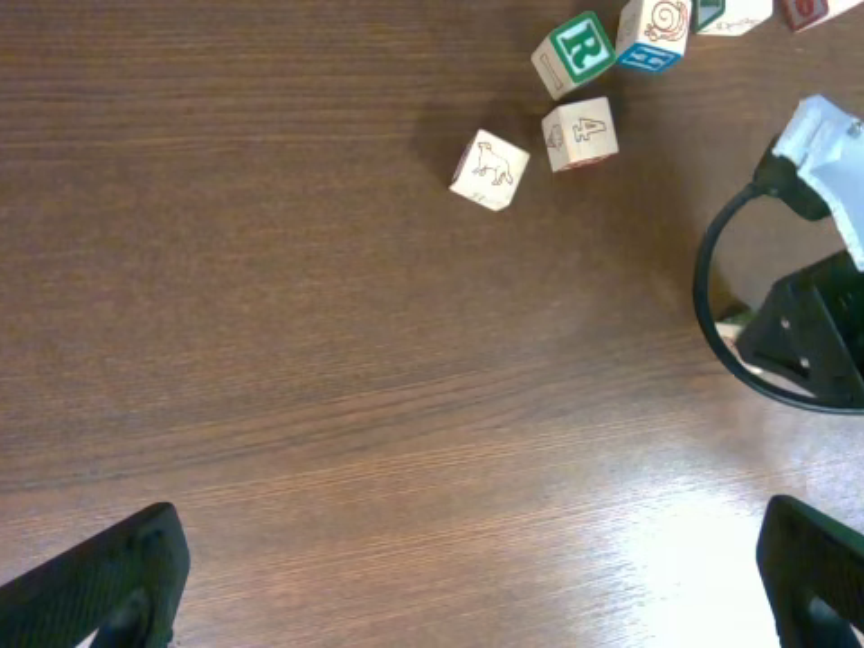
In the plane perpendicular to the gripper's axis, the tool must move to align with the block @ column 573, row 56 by 51 mm to the right and 64 mm up.
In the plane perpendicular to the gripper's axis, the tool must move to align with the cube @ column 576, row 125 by 54 mm to the right and 31 mm up.
